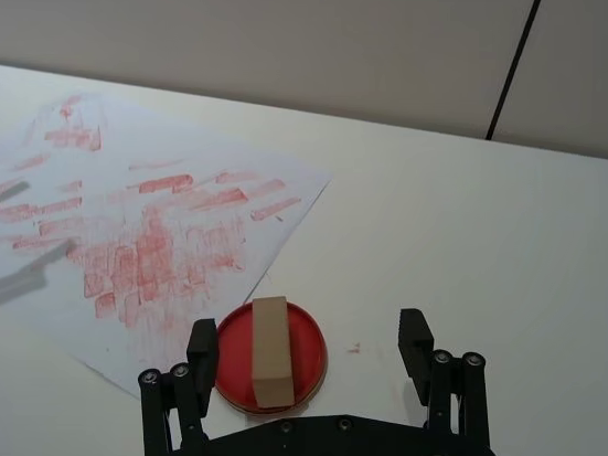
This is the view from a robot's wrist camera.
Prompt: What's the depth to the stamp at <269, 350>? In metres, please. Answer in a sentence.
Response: The camera is separated from the stamp at <269, 350> by 0.20 metres.

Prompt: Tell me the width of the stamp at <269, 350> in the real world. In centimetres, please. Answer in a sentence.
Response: A grasp on the stamp at <269, 350> requires a jaw opening of about 2 centimetres.

